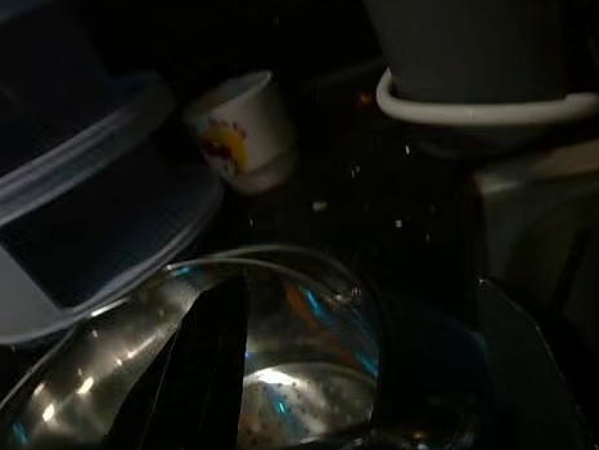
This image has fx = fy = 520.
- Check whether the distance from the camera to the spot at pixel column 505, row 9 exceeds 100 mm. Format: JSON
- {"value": true}
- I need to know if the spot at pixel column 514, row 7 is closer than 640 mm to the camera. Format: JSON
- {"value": true}
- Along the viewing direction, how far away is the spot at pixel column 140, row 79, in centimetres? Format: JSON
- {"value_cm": 39.6}
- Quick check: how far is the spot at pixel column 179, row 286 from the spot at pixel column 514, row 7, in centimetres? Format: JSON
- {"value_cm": 22.0}
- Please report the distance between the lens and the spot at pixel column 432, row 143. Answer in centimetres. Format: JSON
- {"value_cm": 34.0}
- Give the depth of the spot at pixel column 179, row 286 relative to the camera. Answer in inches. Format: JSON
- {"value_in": 8.2}
